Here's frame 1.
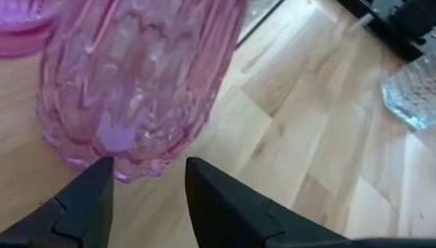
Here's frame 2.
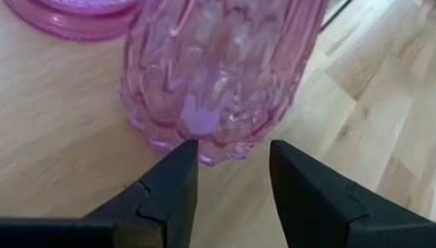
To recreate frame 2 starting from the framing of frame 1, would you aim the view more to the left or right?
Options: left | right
left
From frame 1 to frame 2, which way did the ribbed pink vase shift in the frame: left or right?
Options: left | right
right
